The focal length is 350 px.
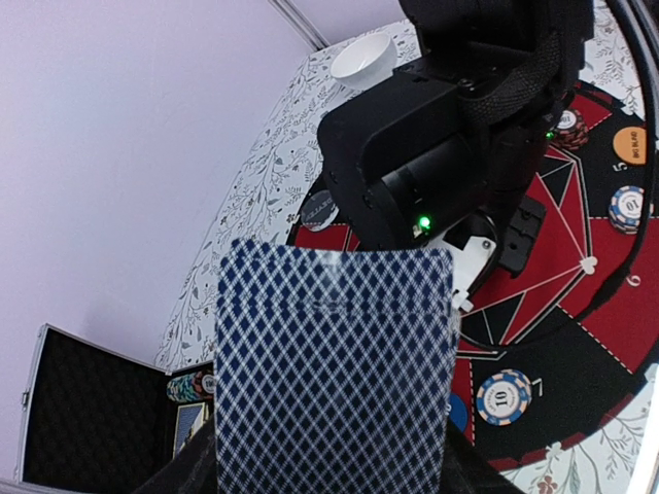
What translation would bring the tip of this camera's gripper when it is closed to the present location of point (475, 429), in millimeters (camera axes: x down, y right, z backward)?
(100, 120, -146)

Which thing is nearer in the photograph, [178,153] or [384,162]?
[384,162]

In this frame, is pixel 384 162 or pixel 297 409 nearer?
pixel 297 409

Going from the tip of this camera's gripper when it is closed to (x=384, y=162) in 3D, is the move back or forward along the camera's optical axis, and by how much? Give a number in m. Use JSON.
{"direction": "forward", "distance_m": 0.026}

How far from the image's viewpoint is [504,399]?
22.1 cm

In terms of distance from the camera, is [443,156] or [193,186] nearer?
[443,156]

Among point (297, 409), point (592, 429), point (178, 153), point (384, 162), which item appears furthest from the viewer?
point (178, 153)

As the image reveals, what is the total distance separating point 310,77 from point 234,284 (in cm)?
76.5

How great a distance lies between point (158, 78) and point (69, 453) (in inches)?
24.72

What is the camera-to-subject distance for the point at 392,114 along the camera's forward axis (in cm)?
11.8

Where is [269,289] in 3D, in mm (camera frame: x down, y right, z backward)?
(10, -12, -74)

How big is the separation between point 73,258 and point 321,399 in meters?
0.590

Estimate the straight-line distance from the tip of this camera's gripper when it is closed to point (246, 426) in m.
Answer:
0.033

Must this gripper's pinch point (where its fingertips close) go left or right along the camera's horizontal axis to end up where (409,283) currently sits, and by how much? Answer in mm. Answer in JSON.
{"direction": "right", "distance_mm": 17}

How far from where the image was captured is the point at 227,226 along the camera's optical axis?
0.632 meters

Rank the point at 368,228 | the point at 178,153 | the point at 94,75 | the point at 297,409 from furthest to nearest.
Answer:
the point at 178,153
the point at 94,75
the point at 368,228
the point at 297,409

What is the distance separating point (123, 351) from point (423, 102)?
64.0 cm

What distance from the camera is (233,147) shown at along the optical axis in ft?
2.309

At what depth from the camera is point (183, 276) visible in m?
0.639

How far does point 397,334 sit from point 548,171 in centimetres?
32.2

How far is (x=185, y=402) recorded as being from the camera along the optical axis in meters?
0.435

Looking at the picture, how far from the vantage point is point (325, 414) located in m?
0.068

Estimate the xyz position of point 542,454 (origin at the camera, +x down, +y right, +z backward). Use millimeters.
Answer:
(160, 162, -197)

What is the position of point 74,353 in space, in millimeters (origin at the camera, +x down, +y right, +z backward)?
(143, -325, -358)

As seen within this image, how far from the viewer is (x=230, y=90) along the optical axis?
0.685m

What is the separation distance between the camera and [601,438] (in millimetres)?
174

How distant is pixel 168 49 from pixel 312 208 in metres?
0.449
